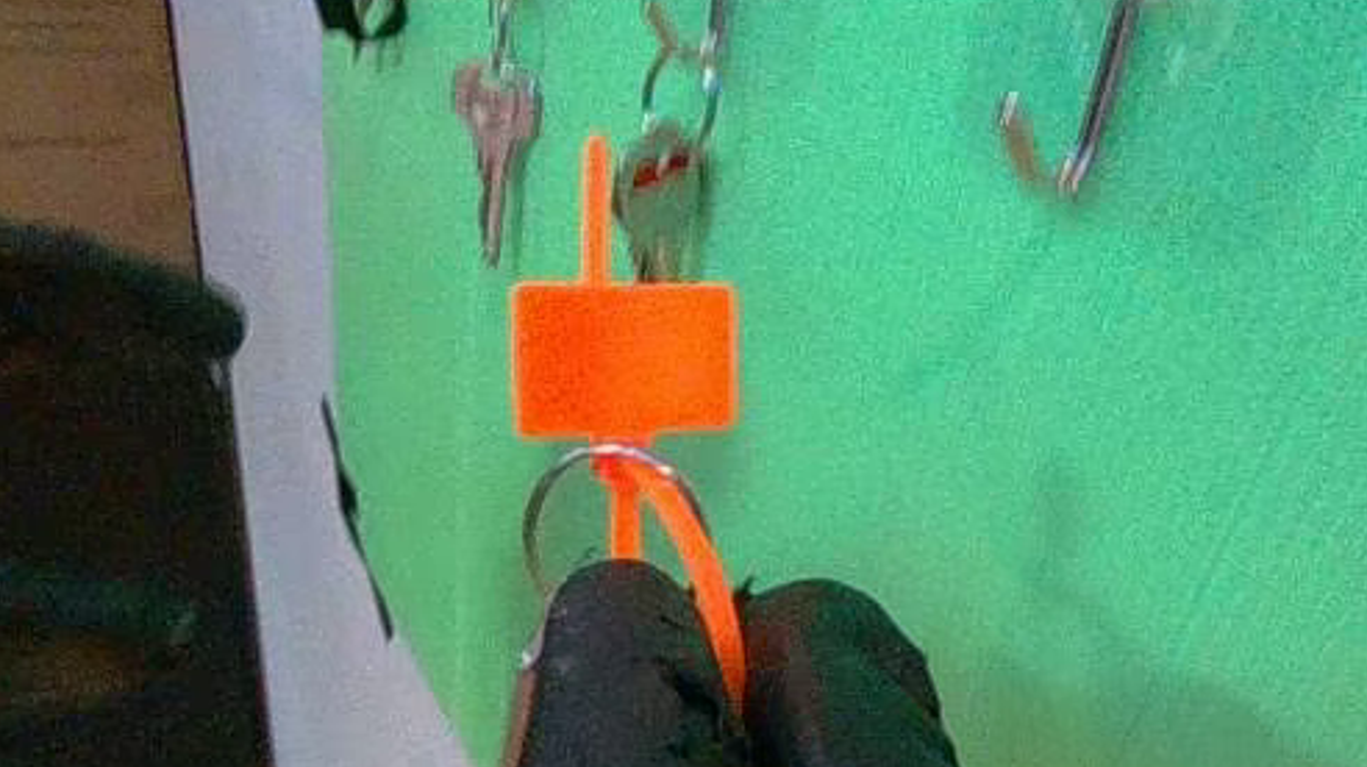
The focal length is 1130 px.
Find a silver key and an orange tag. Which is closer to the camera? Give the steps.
Silver key: pixel (501, 104), depth ≈ 24.6 cm
Orange tag: pixel (612, 357), depth ≈ 11.4 cm
Depths: 11.4 < 24.6
Closer: orange tag
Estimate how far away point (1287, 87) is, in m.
0.10
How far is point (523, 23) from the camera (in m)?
0.23
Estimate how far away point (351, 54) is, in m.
0.34
